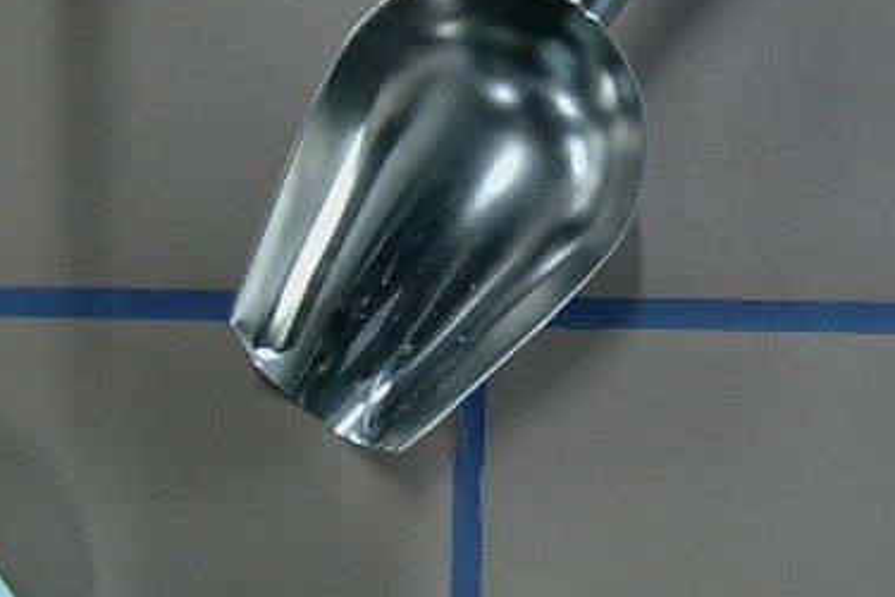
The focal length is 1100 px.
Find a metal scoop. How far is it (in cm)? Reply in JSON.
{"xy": [442, 309], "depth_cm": 33.7}
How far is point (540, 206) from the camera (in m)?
0.328
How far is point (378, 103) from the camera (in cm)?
32.6
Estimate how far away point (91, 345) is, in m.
0.363
